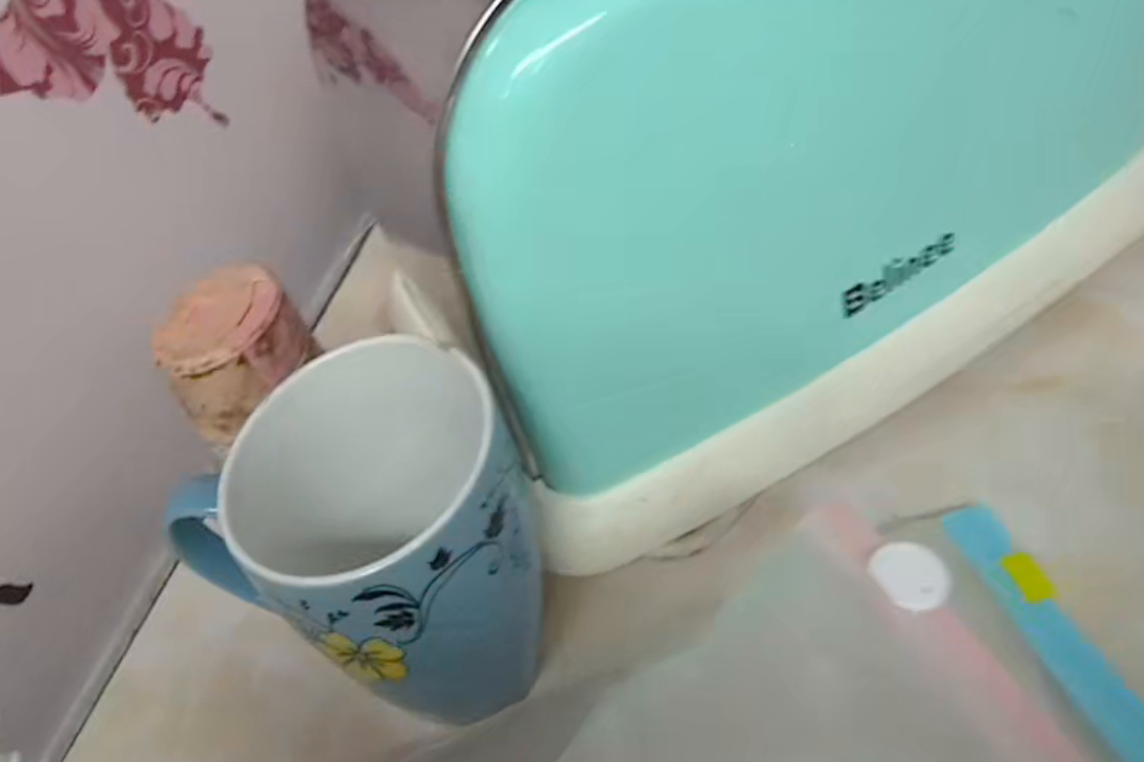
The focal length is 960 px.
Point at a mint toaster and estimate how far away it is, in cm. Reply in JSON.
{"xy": [741, 6], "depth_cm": 23.3}
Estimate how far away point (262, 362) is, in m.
0.297
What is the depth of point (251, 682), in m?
0.343
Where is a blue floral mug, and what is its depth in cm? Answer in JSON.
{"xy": [361, 522], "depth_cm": 29.2}
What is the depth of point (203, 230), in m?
0.484
